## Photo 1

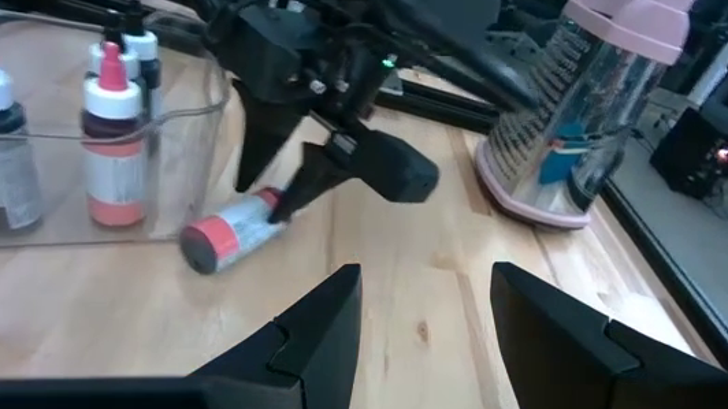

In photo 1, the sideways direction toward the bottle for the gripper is left.
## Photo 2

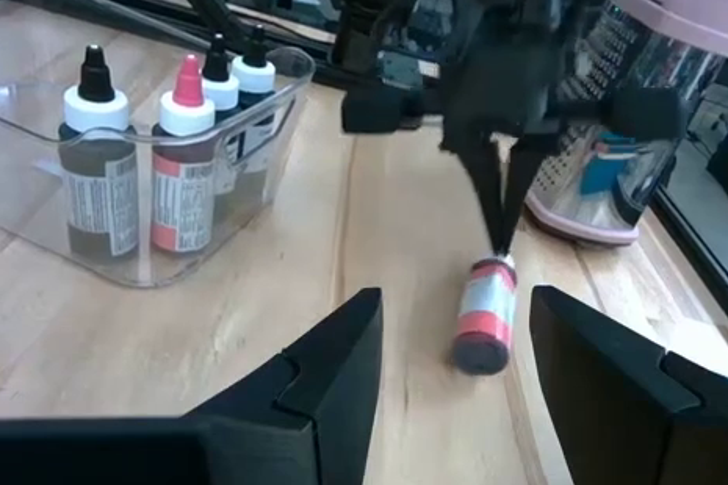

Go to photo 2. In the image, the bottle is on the left.
